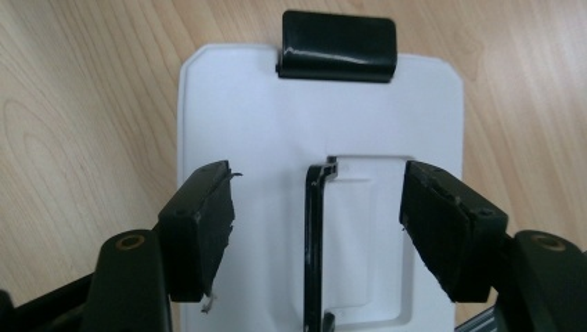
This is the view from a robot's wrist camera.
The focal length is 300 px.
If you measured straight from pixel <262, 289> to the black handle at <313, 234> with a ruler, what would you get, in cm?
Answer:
6 cm
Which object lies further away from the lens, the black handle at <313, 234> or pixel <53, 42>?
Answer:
pixel <53, 42>
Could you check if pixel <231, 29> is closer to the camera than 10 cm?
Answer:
no
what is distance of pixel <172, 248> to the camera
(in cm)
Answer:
7 cm
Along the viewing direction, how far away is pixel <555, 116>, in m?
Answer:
0.23 m
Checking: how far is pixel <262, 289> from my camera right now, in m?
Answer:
0.18 m
